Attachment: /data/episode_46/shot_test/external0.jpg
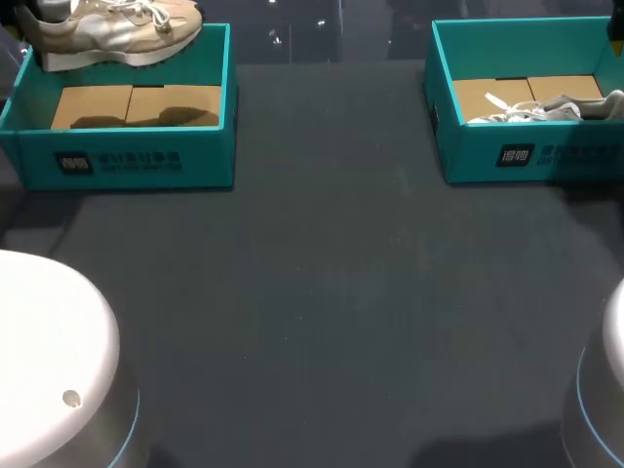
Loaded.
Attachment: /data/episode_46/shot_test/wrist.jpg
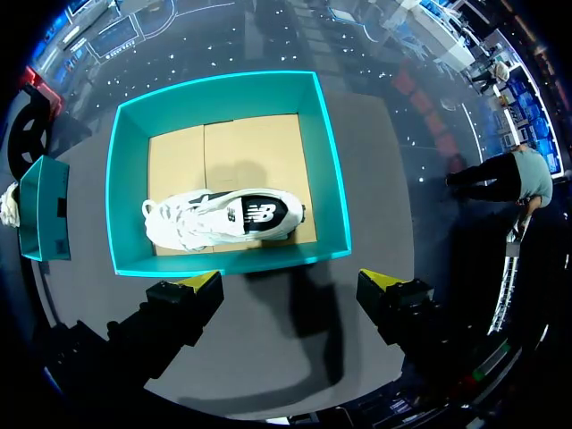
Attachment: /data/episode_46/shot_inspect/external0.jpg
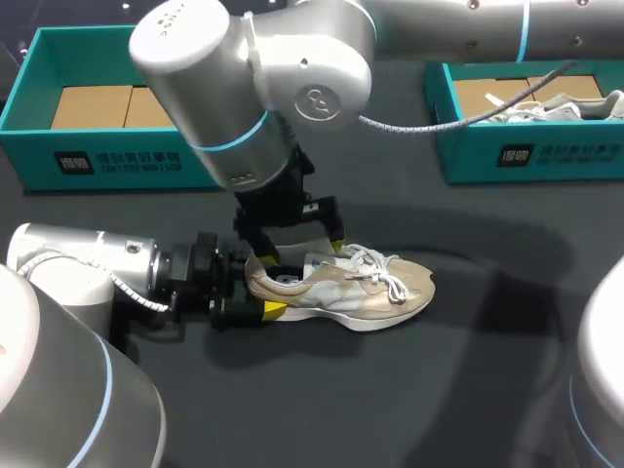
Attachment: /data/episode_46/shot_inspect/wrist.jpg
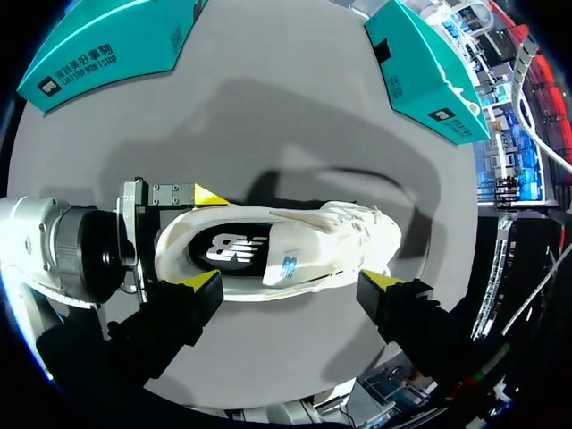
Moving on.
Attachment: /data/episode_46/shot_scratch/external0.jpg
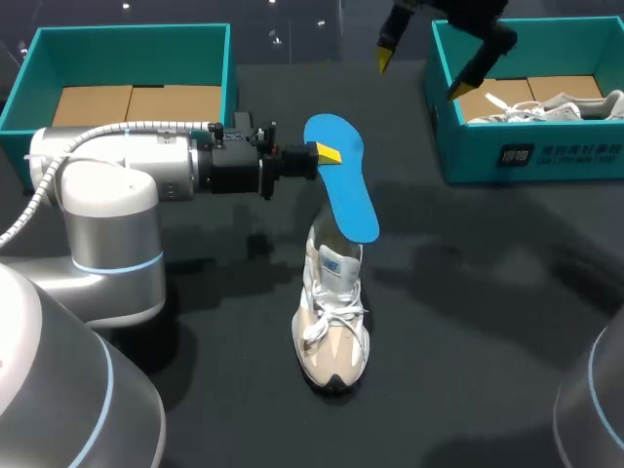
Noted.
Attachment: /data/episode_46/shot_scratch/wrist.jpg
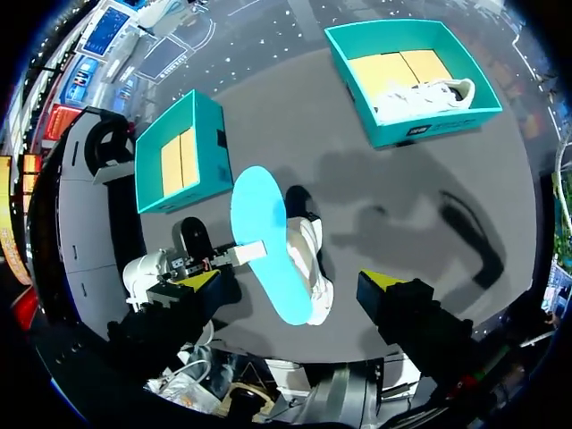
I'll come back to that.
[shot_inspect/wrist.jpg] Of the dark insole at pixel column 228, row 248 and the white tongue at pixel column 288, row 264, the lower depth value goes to the white tongue.
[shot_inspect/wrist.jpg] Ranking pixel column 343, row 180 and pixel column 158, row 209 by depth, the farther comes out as pixel column 343, row 180.
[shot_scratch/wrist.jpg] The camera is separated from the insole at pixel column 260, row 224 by 269 millimetres.
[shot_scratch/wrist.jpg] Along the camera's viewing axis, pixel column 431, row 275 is 362 millimetres out.
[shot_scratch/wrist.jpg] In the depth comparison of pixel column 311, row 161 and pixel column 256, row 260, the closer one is pixel column 256, row 260.
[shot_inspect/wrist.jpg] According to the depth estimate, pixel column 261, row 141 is 229 millimetres from the camera.
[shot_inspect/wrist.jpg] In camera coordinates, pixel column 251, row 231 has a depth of 184 millimetres.
